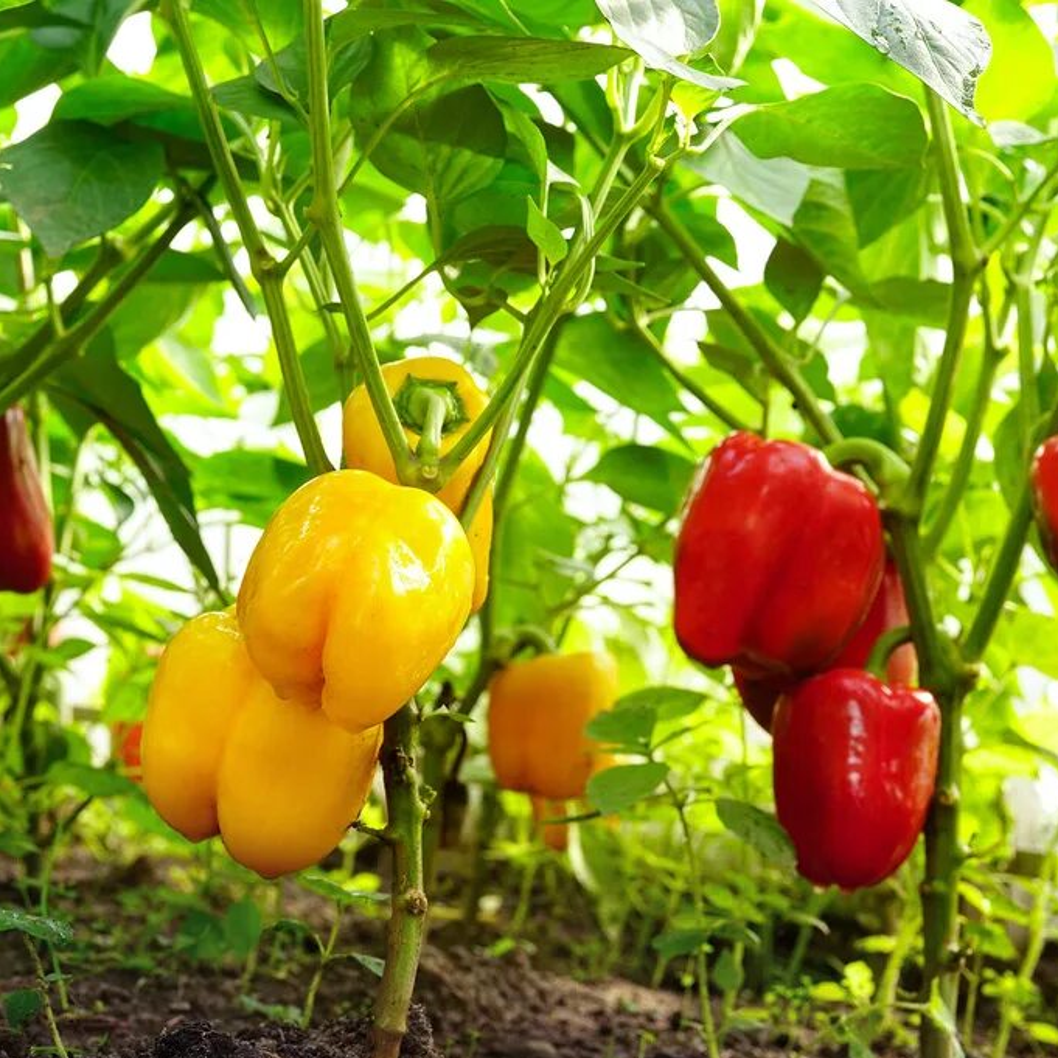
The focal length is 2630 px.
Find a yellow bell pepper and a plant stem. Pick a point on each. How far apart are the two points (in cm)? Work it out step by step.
Yellow bell pepper: pixel (247, 755), depth ≈ 90.8 cm
Plant stem: pixel (400, 900), depth ≈ 92.0 cm
Gap in the image plane ≈ 7.4 cm
Depth gap = 92.0 − 90.8 = 1.2 cm
Distance = √(gap in the image plane² + depth gap²) = √(7.4² + 1.2²) = 7.5 cm
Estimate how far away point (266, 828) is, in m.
0.907
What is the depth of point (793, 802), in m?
1.070
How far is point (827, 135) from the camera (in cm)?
95.7
